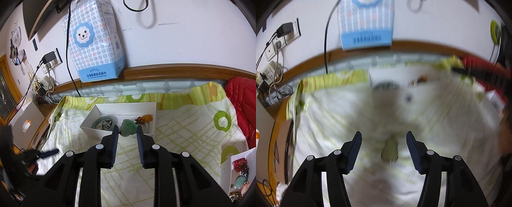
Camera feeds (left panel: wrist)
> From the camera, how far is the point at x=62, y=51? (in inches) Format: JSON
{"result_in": 14}
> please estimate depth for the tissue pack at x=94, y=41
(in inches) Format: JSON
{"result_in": 8}
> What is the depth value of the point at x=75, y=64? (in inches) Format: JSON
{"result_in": 11}
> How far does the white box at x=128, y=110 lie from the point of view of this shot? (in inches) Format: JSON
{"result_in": 11}
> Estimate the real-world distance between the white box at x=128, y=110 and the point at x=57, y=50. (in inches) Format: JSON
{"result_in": 18}
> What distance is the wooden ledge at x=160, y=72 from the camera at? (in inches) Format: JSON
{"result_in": 10}
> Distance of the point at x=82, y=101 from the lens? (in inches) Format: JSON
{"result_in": 16}
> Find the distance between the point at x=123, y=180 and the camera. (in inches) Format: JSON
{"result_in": 6}
